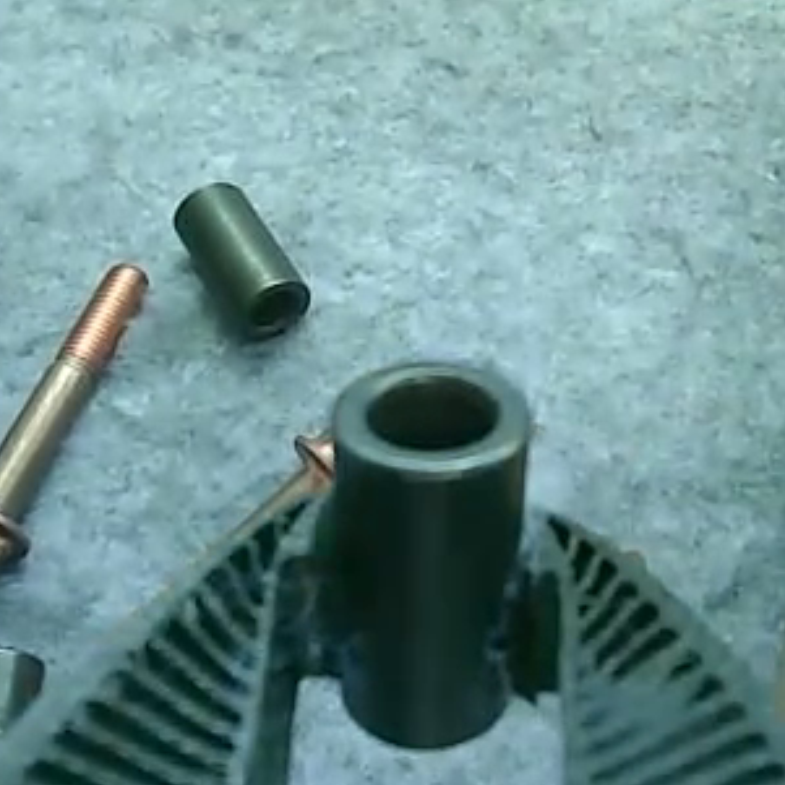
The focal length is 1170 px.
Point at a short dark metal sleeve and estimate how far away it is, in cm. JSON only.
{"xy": [423, 512], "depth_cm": 10.6}
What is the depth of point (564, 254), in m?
0.274
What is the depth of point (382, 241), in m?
0.276
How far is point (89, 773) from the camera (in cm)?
8.5
